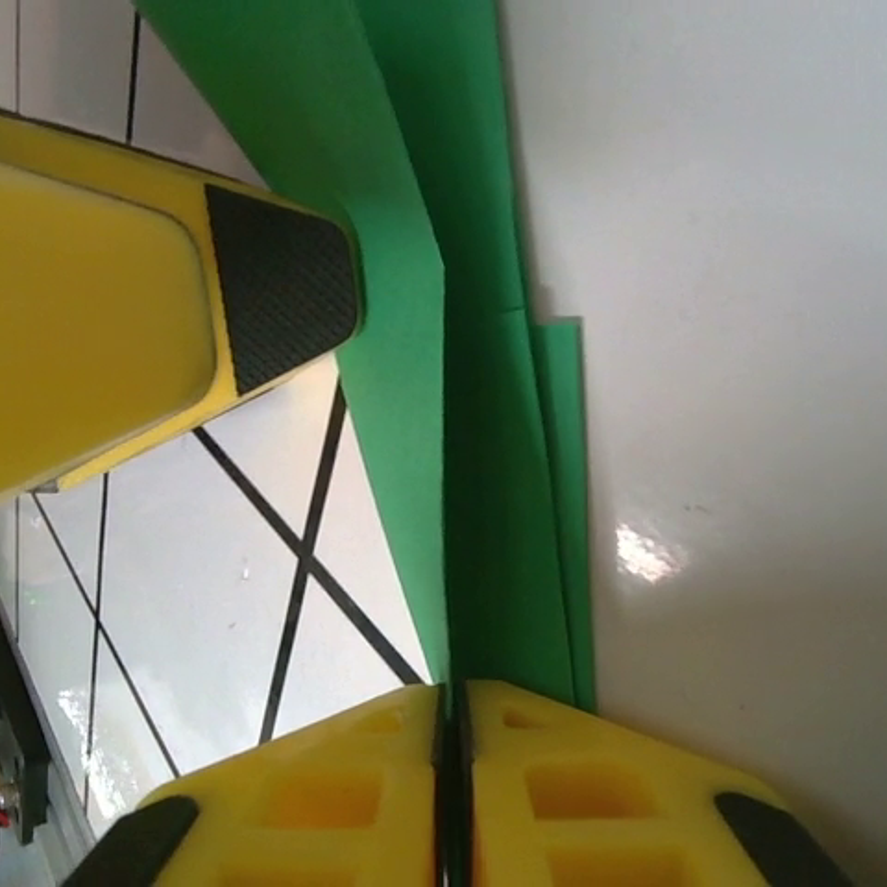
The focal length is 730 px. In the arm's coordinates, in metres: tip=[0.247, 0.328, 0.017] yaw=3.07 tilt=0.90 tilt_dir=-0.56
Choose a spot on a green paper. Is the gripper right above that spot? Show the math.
Green paper: pixel (557, 340)
Spot straight below the gripper: (497, 702)
Gap right in the image ≈ 0.013 m
Gap up in the image ≈ 0.047 m
Image right, in the arm's axes = (cos(yaw), sin(yaw)) = (cos(3.07), sin(3.07)) = (-0.997, 0.072)
Image up, in the arm's axes = (-sin(yaw), cos(yaw)) = (-0.072, -0.997)
Move = gap right × image right + gap up × image up = 0.013 × (-0.997, 0.072) + 0.047 × (-0.072, -0.997) = (-0.016, -0.046) m
Goal = tip + move = (0.247, 0.328) + (-0.016, -0.046) = (0.231, 0.282) m
Length of the move = √((-0.016)² + (-0.046)²) = 0.049 m
Lined up (within 0.02 m)? 0.049 ≥ 0.02, so no
